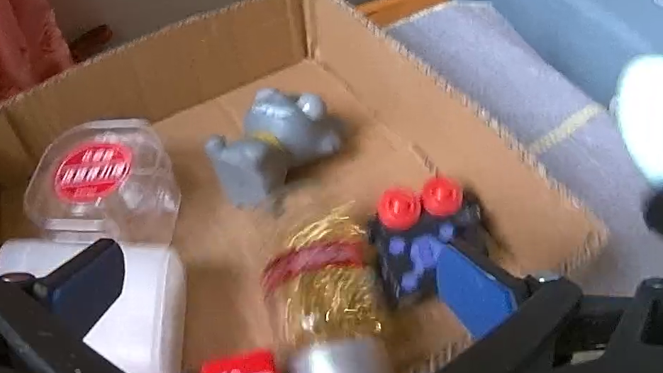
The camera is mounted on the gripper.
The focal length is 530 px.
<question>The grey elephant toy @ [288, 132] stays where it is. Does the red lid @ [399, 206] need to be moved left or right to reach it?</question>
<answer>left</answer>
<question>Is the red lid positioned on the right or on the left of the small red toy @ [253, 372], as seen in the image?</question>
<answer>right</answer>
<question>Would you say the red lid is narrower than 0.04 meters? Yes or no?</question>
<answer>yes</answer>
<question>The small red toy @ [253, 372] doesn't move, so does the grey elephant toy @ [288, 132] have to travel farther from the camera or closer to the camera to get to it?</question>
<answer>closer</answer>
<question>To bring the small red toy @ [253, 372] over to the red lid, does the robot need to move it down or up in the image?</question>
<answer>up</answer>
